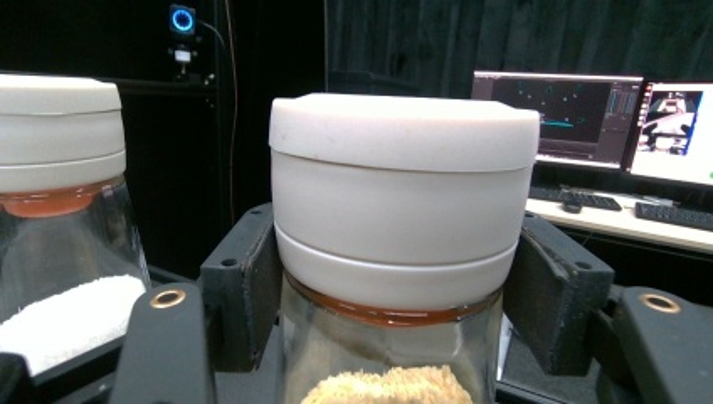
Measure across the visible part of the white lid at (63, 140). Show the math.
True size ≈ 3.5 cm
Endpoints: (63, 78), (63, 186)
Size in the image = 186 - 78 = 108 px
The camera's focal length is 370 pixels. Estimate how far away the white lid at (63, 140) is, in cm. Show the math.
Depth = focal length * true size / size in the image = 370 * 3.5 / 108 = 12.0 cm
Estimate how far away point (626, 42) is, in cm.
161.2
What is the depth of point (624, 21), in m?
1.60
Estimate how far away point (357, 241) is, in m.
0.07
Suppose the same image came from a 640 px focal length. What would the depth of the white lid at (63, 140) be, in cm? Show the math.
Depth = focal length * true size / size in the image = 640 * 3.5 / 108 = 20.7 cm
